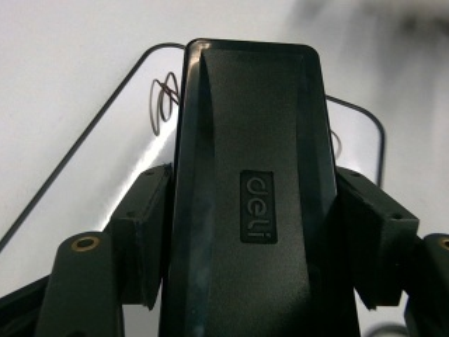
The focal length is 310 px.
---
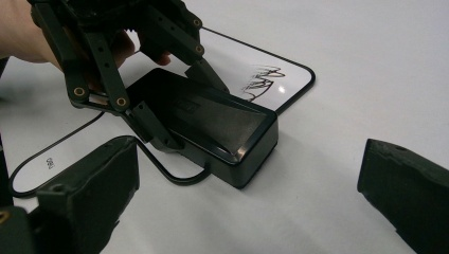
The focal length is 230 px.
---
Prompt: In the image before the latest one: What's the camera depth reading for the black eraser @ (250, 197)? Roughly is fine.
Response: ~8 cm

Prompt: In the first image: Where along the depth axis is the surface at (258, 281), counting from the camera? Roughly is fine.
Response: ~7 cm

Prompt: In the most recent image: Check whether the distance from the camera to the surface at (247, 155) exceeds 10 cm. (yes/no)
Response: yes

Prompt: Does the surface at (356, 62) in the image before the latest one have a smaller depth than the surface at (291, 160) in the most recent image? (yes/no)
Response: no

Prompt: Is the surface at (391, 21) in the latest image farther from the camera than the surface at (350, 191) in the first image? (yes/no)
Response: yes

